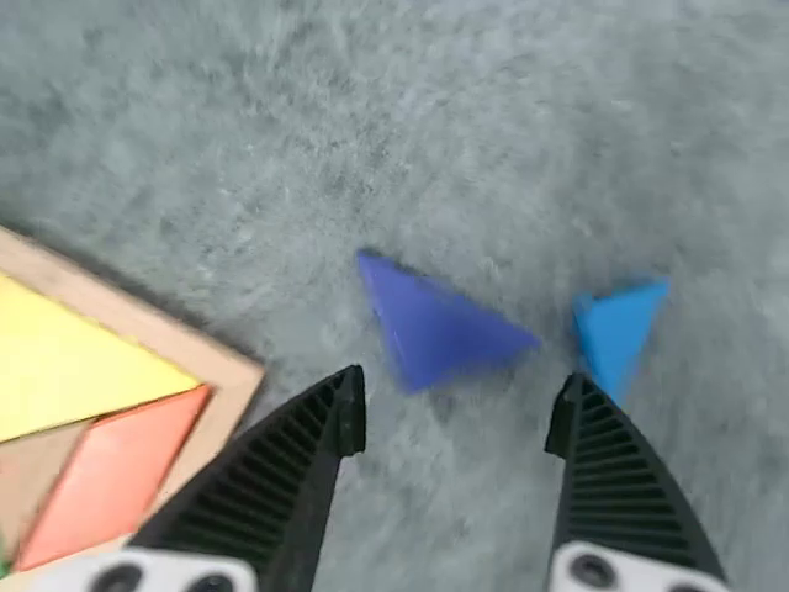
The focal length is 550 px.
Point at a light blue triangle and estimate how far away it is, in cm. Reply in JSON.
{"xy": [617, 326], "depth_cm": 18.6}
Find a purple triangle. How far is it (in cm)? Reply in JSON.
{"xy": [438, 326], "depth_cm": 17.8}
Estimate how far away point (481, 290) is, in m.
0.189
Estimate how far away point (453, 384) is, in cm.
18.7
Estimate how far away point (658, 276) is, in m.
0.198
